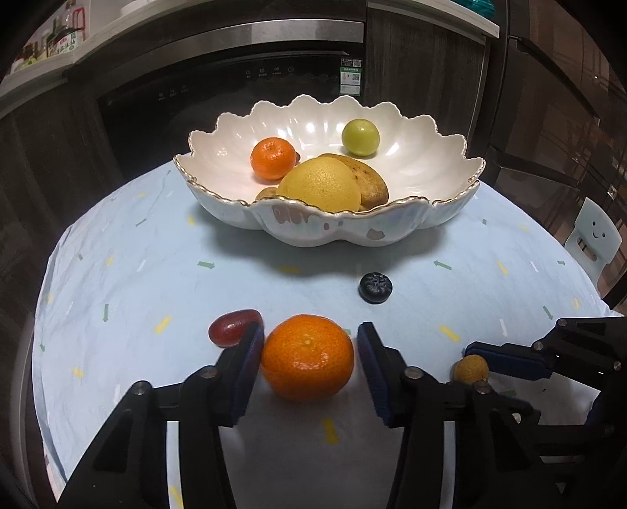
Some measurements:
Q1. If the photo were rotated 90 degrees clockwise, would the dark blueberry-like fruit located at x=375, y=287 appear above or below the dark red date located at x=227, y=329?
A1. below

Q2. Tap the dark blueberry-like fruit located at x=375, y=287 on its side nearest the dark red date. Does it scoot right or left as the camera sees it?
A2. right

Q3. Pushing the blue cloth located at x=127, y=306 leftward: does that bring it nearer the image centre?
A3. no

